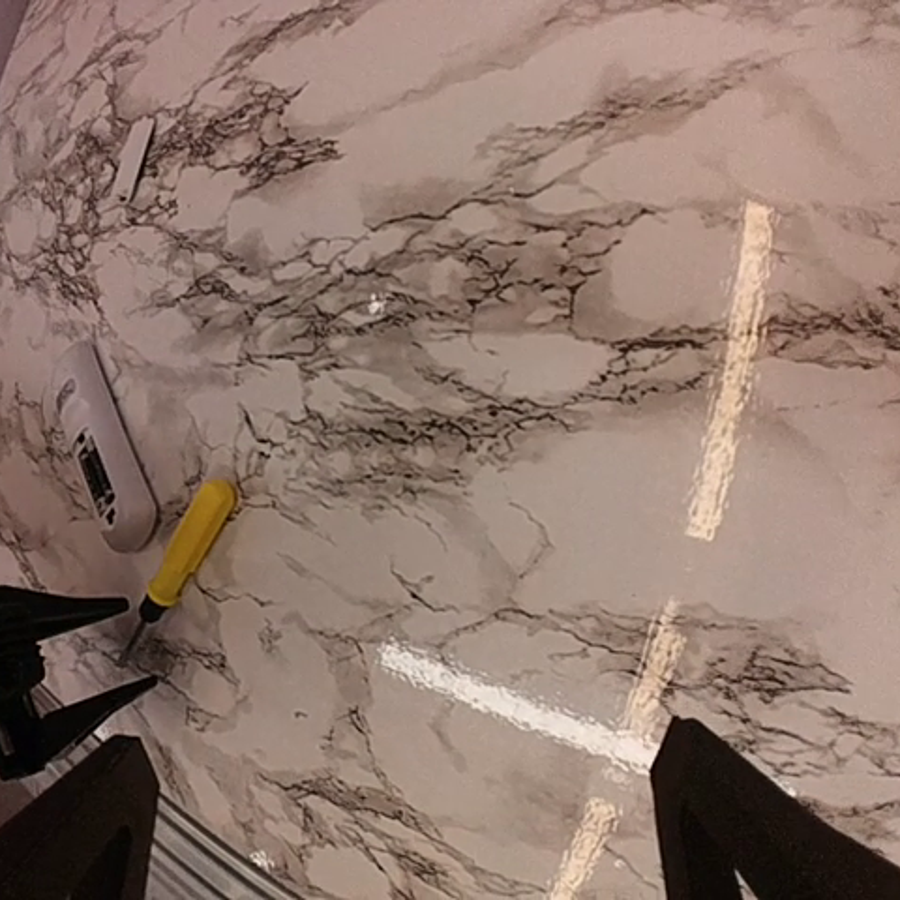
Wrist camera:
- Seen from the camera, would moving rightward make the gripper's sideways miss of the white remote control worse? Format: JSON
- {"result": "yes"}
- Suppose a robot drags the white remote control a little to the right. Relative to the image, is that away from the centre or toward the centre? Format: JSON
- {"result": "toward the centre"}
